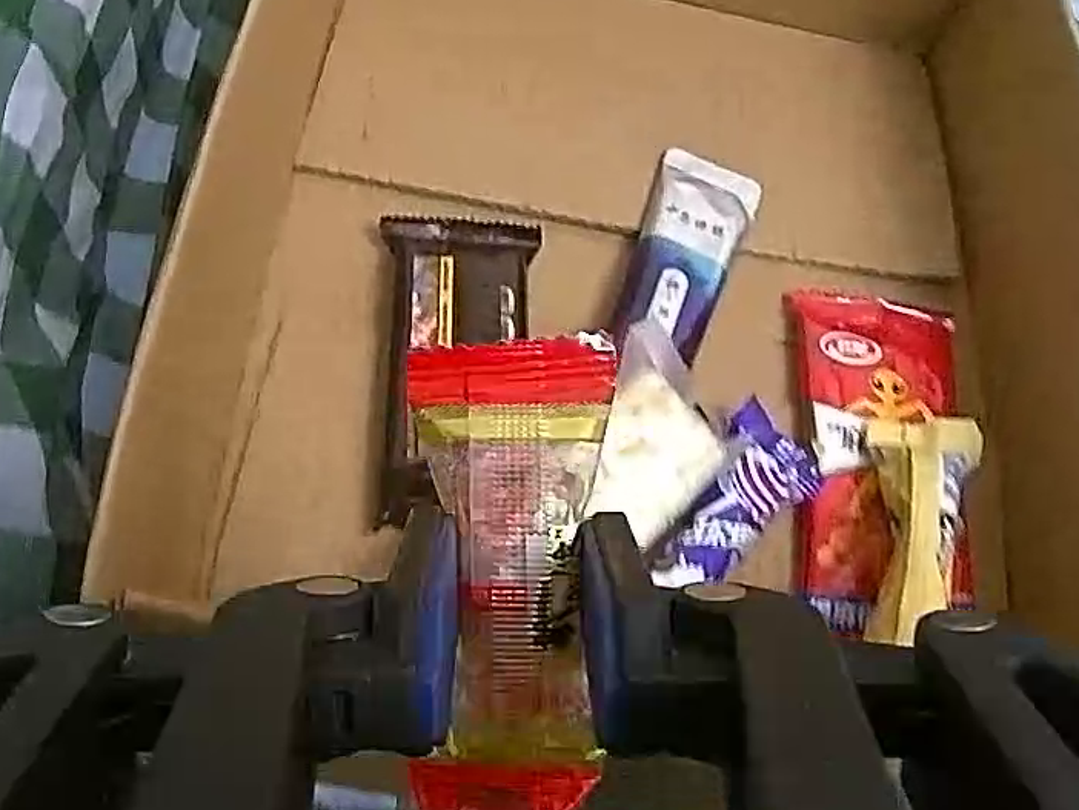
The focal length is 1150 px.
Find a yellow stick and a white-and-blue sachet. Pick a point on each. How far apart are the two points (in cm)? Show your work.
Yellow stick: at (913, 509), depth: about 33.3 cm
White-and-blue sachet: at (683, 251), depth: about 41.7 cm
Offset across the image: about 10.1 cm
Depth offset = 41.7 - 33.3 = 8.4 cm
Total distance = sqrt(offset across the image^2 + depth offset^2) = sqrt(10.1^2 + 8.4^2) = 13.1 cm
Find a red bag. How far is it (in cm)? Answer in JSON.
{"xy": [866, 401], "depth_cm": 38.9}
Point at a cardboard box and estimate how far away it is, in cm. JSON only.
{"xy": [1076, 156], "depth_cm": 37.0}
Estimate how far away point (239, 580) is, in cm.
33.1
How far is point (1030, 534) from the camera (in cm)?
35.5
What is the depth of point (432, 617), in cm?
10.7
